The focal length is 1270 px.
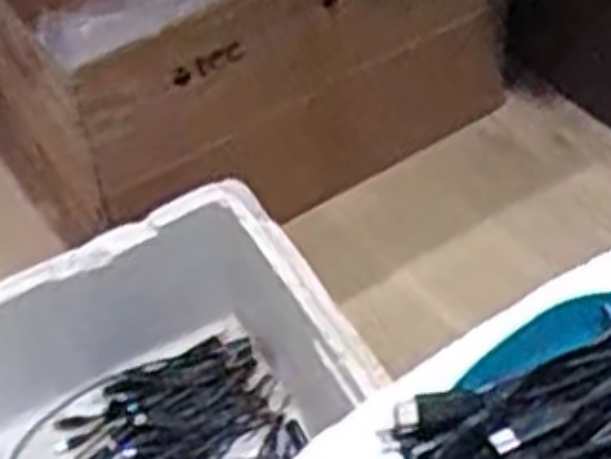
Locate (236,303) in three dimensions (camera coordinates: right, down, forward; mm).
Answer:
(-59, 64, 1090)

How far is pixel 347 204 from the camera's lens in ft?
3.992

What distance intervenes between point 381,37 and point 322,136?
11.0 centimetres

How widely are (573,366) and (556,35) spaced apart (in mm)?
844

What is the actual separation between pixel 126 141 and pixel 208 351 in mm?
195

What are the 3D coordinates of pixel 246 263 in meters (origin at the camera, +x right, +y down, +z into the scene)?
(-0.050, 0.029, 1.068)

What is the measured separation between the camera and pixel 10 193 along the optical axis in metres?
1.354

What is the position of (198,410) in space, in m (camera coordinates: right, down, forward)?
(-0.087, 0.148, 1.042)

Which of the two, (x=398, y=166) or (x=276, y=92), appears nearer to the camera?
(x=276, y=92)

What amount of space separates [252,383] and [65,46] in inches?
14.13

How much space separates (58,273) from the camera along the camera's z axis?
0.990m

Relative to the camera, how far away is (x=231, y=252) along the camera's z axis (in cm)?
105.4

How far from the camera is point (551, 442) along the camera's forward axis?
0.404 meters

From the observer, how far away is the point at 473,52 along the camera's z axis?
119.7 cm

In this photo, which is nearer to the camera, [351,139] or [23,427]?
[23,427]

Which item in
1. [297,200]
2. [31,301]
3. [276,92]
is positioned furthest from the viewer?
[297,200]

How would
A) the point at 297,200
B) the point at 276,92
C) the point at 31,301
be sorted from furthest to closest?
the point at 297,200
the point at 276,92
the point at 31,301

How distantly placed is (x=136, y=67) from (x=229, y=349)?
253 millimetres

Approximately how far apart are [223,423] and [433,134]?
0.376 metres

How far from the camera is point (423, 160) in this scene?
1.238 meters

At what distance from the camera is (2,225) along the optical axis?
1.359 metres

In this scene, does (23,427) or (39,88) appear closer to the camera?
(23,427)

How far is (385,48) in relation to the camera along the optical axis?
3.717ft
